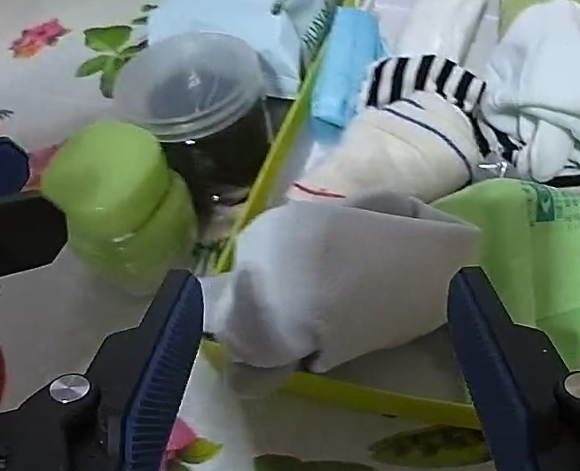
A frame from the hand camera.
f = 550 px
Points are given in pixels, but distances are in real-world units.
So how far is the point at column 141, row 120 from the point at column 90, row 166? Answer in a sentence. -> The estimated distance from the point at column 90, row 166 to the point at column 141, row 120 is 0.031 meters.
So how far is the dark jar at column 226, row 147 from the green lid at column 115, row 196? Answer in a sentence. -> The estimated distance from the green lid at column 115, row 196 to the dark jar at column 226, row 147 is 0.061 meters.
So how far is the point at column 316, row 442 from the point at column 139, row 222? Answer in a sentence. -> The estimated distance from the point at column 139, row 222 to the point at column 316, row 442 is 0.107 meters.
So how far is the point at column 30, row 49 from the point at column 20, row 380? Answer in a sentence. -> The estimated distance from the point at column 20, row 380 to the point at column 30, row 49 is 0.293 meters.
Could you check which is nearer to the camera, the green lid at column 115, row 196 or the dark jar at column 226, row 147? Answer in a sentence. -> Of the green lid at column 115, row 196 and the dark jar at column 226, row 147, the camera is closer to the green lid.
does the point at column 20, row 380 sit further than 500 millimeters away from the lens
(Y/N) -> N
